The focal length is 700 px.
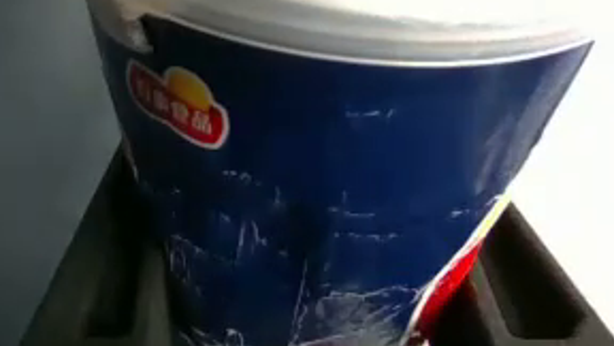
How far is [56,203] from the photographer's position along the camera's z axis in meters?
0.271

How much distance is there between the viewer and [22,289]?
9.86 inches

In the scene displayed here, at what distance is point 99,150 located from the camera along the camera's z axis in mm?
289

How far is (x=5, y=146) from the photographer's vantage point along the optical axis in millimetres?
282

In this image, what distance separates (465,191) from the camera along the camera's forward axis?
0.244 feet

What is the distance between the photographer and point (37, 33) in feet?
1.063

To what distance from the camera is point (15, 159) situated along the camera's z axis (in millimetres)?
279
